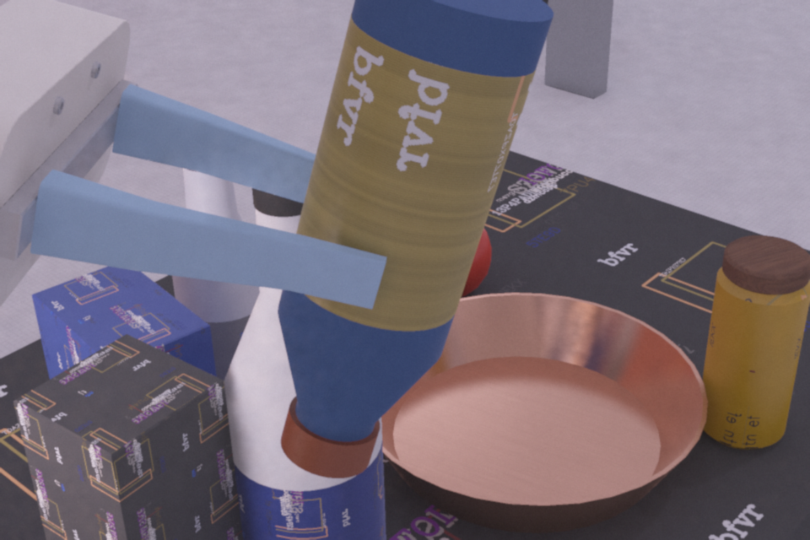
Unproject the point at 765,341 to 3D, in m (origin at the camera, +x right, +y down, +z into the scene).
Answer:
(0.232, 0.046, 0.741)

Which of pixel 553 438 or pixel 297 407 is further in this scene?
pixel 553 438

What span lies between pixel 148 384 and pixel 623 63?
275.1 centimetres

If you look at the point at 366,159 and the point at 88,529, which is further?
the point at 88,529

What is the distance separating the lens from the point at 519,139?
270.4 cm

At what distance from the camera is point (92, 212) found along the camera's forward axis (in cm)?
29.5

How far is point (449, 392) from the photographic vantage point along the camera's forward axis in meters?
0.850

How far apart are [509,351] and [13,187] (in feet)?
2.067

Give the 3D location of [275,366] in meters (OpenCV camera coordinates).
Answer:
(-0.059, 0.044, 0.522)

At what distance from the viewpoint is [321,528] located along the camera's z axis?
0.556 meters

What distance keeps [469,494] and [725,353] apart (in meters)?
0.202

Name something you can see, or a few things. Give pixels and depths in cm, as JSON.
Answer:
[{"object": "pan", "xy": [545, 414], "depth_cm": 82.5}, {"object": "jar", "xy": [755, 340], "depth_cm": 74.2}]

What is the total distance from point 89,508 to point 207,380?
0.078 meters

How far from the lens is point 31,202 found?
0.949ft

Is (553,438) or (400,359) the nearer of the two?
(400,359)

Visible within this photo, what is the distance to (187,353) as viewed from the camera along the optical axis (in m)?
0.617

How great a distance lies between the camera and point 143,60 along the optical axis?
3209 mm

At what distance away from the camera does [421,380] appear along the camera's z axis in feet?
2.820
